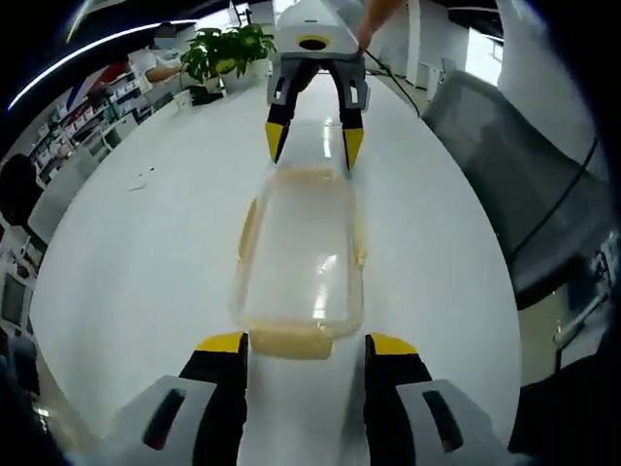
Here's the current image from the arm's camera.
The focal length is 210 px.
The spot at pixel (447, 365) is 0.0 cm above the table.
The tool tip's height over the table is 3.7 cm.
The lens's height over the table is 16.8 cm.
